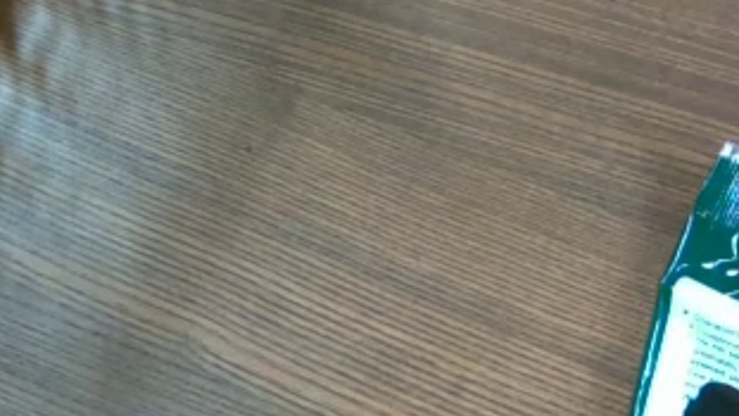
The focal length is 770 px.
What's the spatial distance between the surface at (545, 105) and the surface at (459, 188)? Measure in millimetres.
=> 43 mm.
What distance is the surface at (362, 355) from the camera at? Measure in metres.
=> 0.257 m.
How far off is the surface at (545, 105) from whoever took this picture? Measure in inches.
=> 10.9 in.
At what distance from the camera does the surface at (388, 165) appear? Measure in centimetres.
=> 26.9 cm.
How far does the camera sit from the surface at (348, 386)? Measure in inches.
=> 10.1 in.
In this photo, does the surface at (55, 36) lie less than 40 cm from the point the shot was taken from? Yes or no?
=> Yes.
